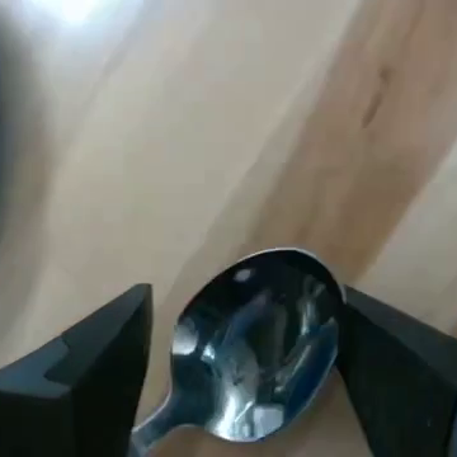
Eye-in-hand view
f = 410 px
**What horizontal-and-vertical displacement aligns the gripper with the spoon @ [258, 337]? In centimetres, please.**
0.3 cm to the right and 0.4 cm down, roughly.

